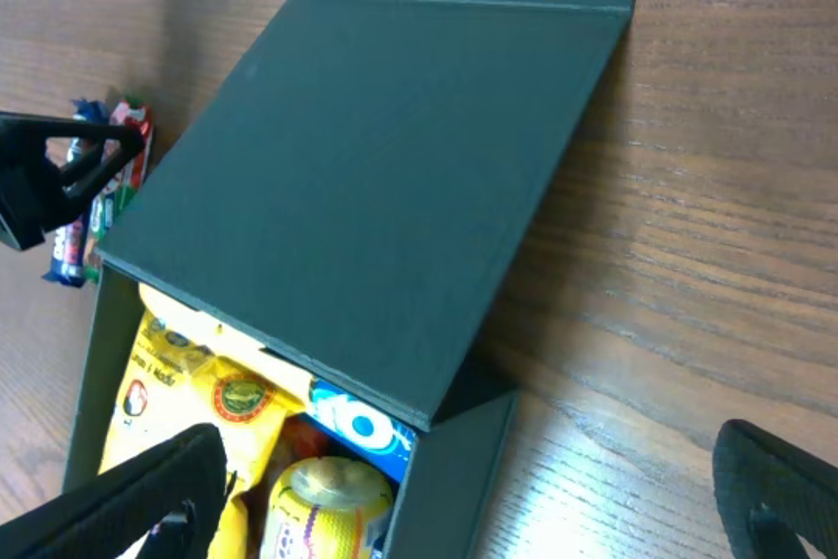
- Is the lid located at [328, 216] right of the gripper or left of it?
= left
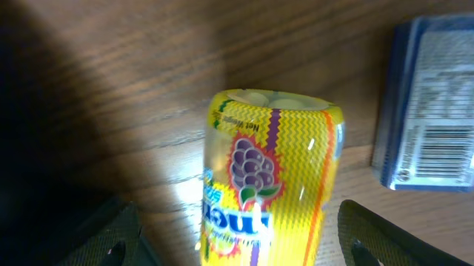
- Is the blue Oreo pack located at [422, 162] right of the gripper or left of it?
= right
